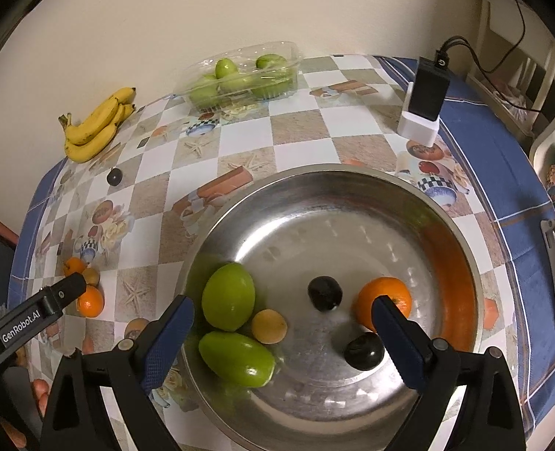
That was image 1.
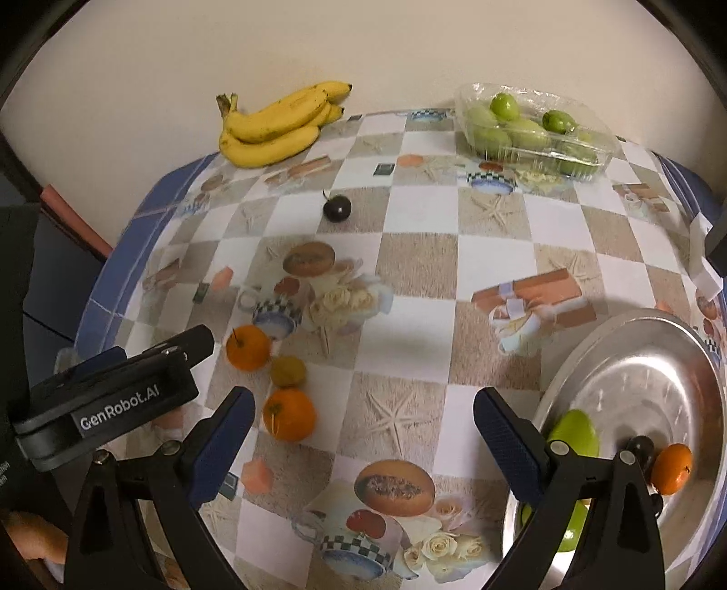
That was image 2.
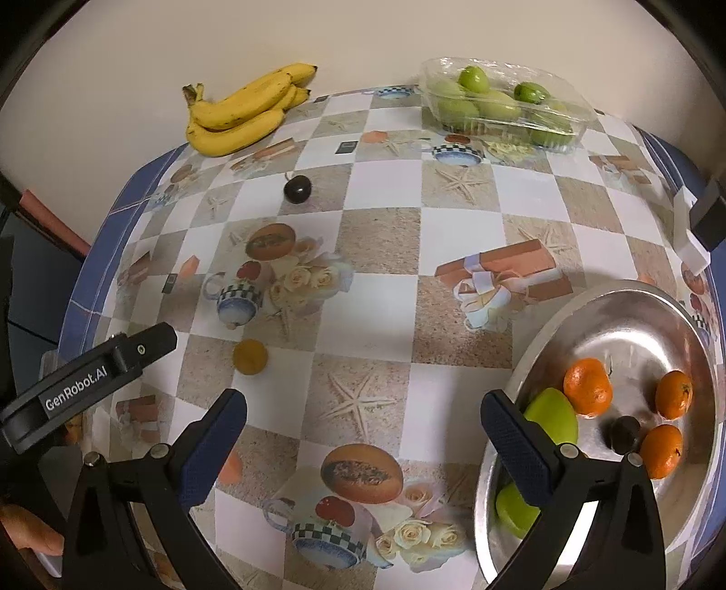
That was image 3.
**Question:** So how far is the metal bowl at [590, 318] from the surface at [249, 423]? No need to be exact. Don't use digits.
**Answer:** Two hundred forty-eight millimetres.

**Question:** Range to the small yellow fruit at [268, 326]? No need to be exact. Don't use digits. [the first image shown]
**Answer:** One hundred forty-six millimetres.

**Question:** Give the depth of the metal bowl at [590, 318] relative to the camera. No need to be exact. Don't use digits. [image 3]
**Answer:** One hundred thirty-four millimetres.

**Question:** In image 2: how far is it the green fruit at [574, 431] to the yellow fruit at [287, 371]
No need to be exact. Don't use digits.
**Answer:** One hundred ninety-three millimetres.

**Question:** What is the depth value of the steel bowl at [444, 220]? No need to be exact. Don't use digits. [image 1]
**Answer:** One hundred forty-three millimetres.

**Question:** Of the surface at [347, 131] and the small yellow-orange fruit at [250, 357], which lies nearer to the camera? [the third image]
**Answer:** The small yellow-orange fruit at [250, 357].

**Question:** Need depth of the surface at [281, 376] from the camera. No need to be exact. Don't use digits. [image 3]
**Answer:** One hundred ninety-one millimetres.

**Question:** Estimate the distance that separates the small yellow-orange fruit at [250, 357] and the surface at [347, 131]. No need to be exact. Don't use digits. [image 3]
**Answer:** Two hundred sixty-nine millimetres.

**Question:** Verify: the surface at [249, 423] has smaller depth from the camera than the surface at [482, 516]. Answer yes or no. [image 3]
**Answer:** No.

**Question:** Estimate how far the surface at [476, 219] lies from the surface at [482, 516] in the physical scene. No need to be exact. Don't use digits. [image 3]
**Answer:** Two hundred two millimetres.

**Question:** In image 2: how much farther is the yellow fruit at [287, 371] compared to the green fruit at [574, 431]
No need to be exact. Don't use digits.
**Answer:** Seventy-six millimetres.

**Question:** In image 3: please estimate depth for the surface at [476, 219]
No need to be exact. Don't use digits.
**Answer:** One hundred ninety-eight millimetres.

